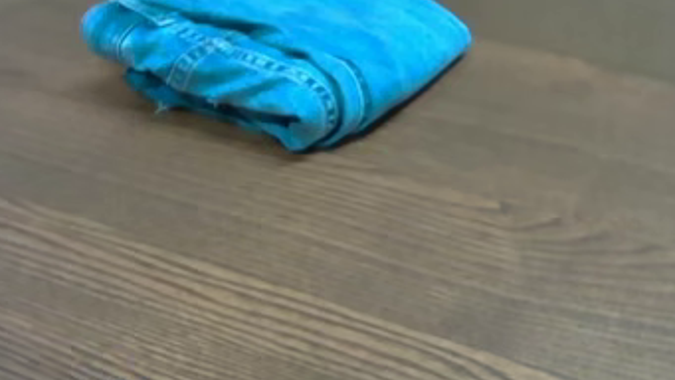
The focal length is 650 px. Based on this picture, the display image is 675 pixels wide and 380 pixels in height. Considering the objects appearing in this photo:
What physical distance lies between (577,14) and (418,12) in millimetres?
152

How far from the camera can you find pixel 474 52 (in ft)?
1.925

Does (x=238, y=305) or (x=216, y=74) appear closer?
(x=238, y=305)

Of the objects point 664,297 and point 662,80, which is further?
point 662,80

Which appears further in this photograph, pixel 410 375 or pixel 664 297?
pixel 664 297

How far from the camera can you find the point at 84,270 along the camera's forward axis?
0.356m

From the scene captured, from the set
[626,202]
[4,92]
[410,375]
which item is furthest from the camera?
[4,92]

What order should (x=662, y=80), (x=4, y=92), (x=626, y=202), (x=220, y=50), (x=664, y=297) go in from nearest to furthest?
(x=664, y=297)
(x=626, y=202)
(x=220, y=50)
(x=4, y=92)
(x=662, y=80)

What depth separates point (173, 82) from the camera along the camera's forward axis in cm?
44.8

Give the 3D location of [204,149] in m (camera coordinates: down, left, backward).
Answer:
(-0.027, 0.085, -0.449)

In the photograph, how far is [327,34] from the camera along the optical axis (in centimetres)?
47.0

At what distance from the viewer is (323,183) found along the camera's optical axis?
418mm

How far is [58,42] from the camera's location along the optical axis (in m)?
0.578

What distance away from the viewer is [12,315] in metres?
0.331

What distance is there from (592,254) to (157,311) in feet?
0.780

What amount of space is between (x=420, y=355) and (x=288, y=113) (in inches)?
7.09

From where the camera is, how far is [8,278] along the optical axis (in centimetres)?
35.1

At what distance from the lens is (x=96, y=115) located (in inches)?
19.02

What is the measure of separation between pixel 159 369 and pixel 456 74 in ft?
1.158

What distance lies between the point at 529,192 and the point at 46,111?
1.103ft

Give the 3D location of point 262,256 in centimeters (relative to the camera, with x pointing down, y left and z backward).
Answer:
(3.6, 3.9, -36.2)

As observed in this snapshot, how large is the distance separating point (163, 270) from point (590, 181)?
0.274 meters

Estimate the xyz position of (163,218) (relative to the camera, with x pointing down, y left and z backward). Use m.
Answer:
(0.016, 0.096, -0.388)
